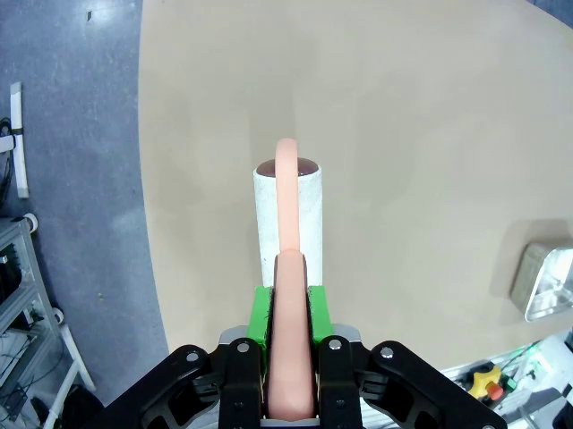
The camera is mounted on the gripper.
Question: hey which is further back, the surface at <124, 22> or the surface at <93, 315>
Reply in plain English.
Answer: The surface at <93, 315> is the farther one.

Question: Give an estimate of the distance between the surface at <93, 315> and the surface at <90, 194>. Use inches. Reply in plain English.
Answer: Close to 22.9 inches.

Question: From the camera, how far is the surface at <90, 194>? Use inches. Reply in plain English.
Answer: Around 43.8 inches.

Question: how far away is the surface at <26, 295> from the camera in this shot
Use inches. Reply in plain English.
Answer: The surface at <26, 295> sits about 41.3 inches away.

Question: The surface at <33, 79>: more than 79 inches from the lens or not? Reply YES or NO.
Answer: NO.

